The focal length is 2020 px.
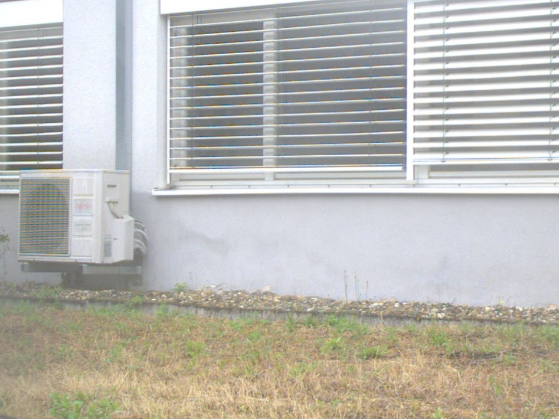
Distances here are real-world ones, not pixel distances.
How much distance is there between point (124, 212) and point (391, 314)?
2465 mm

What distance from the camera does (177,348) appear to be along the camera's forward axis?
1057cm

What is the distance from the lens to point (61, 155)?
1720 centimetres

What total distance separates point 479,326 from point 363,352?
4.47 feet

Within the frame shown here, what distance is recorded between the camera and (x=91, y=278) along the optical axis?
14424mm

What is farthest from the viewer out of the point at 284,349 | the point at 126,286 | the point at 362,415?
the point at 126,286

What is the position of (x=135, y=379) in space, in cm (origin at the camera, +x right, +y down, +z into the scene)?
(-65, 76, 908)

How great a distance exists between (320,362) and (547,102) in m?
3.02

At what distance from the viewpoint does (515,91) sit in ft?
39.7

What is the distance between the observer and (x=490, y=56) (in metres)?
12.2

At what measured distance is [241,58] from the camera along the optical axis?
15594 millimetres

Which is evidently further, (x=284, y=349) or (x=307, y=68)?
(x=307, y=68)

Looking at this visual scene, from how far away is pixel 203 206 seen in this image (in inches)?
540

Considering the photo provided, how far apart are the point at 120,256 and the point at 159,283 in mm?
463

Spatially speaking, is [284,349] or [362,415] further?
[284,349]

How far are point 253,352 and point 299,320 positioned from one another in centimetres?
151

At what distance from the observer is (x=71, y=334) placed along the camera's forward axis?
11.3 meters

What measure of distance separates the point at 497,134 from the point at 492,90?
1.27 ft

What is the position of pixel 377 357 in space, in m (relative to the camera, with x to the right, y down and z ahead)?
(0.47, 0.71, 9.81)

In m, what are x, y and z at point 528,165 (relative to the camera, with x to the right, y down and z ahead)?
(1.48, -0.26, 12.04)

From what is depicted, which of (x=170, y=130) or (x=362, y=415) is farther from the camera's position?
(x=170, y=130)

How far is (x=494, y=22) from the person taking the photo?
12.2 metres

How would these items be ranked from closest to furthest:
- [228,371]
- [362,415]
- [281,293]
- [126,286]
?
[362,415], [228,371], [281,293], [126,286]
